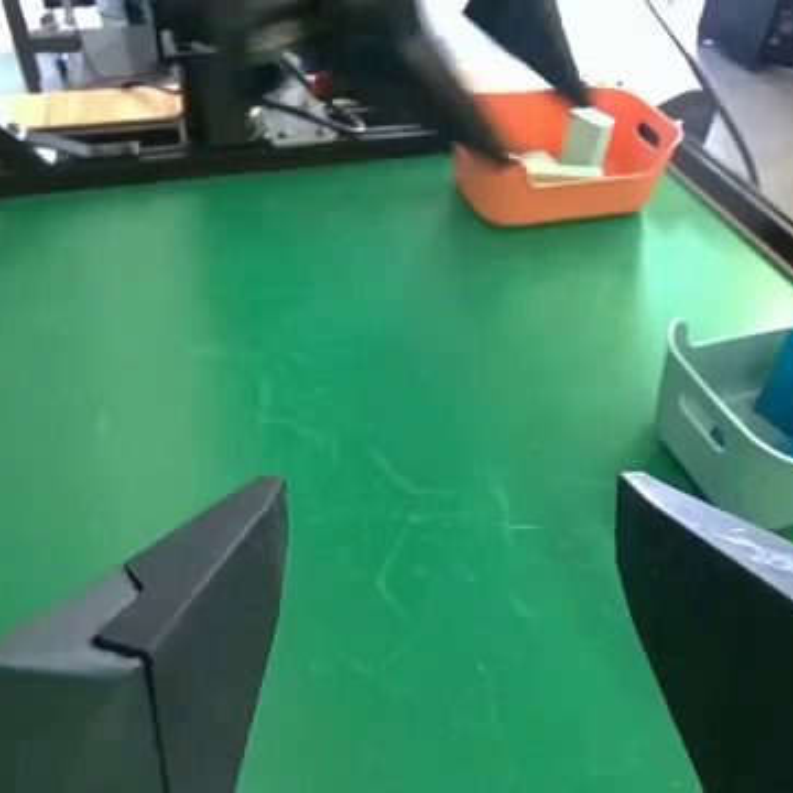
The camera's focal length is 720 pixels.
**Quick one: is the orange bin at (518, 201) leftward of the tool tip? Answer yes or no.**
no

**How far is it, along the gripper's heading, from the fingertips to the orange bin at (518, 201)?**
0.405 m forward.

